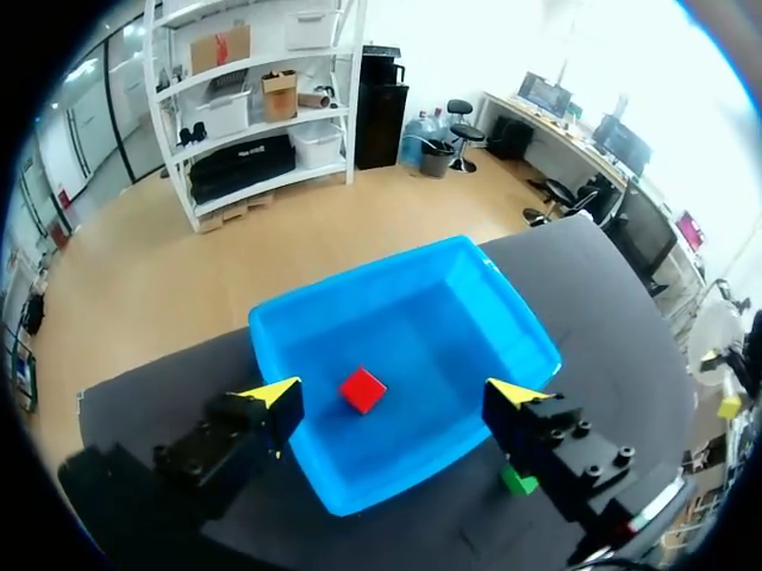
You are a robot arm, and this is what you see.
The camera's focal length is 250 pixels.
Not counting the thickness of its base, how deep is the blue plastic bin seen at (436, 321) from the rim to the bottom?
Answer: 2.8 inches
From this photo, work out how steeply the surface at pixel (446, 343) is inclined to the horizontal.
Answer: 1°
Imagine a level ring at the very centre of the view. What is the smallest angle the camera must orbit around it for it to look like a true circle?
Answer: 36°
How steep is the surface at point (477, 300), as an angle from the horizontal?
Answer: 87°
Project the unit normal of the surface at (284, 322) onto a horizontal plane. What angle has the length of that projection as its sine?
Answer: 86°
